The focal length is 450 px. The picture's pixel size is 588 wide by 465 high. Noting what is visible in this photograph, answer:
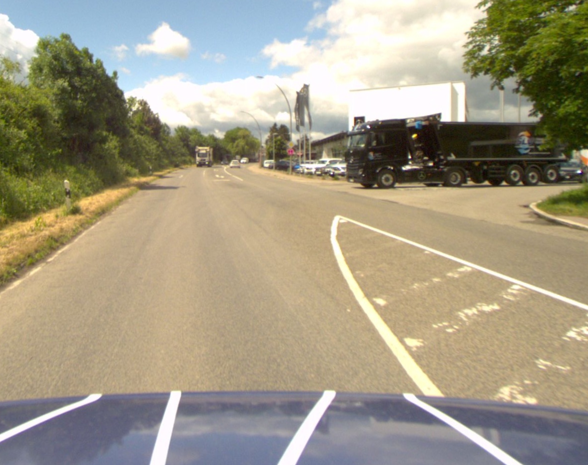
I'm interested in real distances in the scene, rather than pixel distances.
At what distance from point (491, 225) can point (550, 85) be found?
5.10m

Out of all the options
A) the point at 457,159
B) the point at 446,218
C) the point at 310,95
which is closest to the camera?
the point at 446,218

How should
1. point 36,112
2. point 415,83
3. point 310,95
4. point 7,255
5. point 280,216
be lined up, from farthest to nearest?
1. point 415,83
2. point 310,95
3. point 36,112
4. point 280,216
5. point 7,255

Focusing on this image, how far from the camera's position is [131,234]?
9969mm

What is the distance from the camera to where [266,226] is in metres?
11.1

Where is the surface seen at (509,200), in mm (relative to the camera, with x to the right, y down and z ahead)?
(8072, -1487, 20942)

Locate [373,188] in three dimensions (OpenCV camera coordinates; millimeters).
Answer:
(3999, -2560, 27109)

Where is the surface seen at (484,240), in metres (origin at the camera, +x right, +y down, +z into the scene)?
(3.65, 0.07, 10.79)

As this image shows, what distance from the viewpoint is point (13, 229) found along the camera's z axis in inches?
407

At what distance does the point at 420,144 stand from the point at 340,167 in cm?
939

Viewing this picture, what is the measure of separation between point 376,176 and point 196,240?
710 inches

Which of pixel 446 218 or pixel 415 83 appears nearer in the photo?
pixel 446 218

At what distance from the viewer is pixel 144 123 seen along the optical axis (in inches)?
2220

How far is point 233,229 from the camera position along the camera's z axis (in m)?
10.5

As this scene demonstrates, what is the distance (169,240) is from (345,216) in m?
6.00

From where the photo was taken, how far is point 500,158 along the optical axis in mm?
28578

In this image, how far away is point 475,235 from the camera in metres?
11.4

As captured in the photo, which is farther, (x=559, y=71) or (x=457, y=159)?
(x=457, y=159)

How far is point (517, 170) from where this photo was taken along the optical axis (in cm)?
2912

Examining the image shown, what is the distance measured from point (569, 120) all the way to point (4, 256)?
49.9 feet

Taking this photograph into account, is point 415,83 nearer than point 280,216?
No

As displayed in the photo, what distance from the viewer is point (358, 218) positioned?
13.2m

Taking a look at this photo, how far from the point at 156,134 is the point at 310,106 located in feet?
97.2
